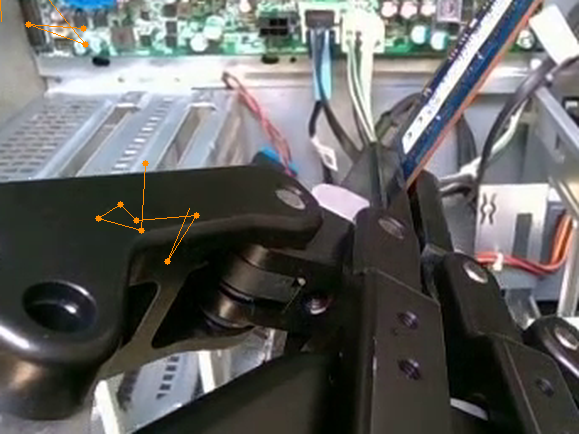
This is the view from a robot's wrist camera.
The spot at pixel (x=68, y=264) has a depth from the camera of 3.1 in.
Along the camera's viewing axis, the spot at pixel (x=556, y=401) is 3.5 in out.
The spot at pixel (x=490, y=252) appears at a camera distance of 12.6 in.
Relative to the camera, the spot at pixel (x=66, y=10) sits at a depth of 12.8 in.
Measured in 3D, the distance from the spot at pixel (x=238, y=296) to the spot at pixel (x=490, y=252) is 9.4 in.
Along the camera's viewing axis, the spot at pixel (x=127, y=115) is 12.6 in out.
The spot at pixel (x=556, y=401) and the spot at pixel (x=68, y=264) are 2.6 in apart.
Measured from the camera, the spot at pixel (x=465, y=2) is 12.1 in away.
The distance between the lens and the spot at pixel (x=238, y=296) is 4.2 in.
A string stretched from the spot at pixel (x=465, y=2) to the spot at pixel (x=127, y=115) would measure 6.5 in.
